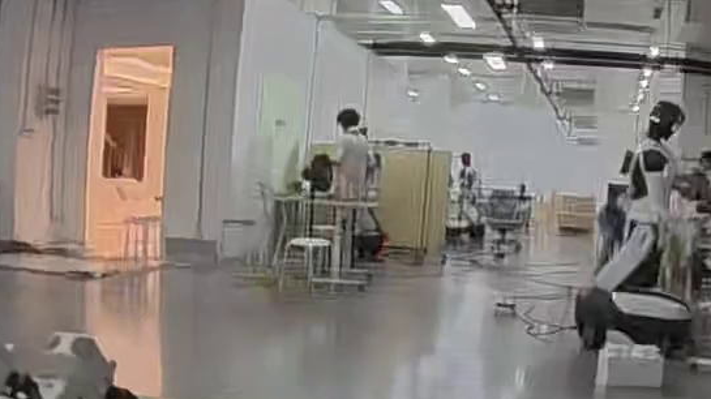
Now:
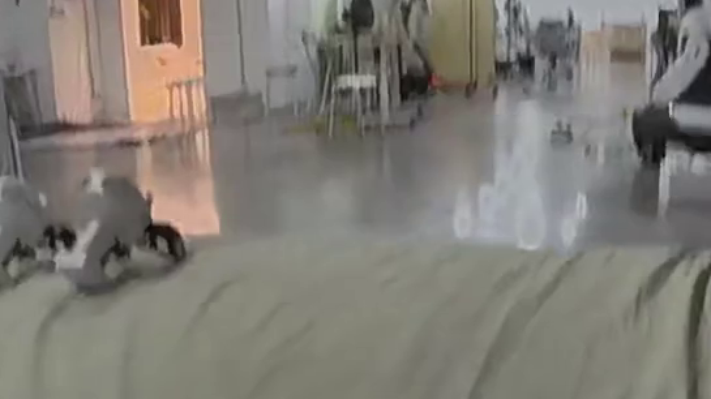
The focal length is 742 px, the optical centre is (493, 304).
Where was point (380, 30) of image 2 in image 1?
[337, 191]
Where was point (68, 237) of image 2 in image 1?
[31, 390]
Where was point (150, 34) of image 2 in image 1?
[114, 165]
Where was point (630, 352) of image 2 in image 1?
out of view
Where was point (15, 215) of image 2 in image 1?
out of view
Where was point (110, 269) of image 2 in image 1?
out of view
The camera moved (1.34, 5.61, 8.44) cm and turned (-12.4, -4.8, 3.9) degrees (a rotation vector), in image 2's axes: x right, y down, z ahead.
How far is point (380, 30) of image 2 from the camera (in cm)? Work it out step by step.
Match in image 1: (337, 191)
Lens distortion: too large to triangulate
Depth ≈ 628.7 cm
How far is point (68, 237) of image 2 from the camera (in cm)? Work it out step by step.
Match in image 1: (31, 390)
Lens distortion: too large to triangulate
Depth ≈ 120.0 cm
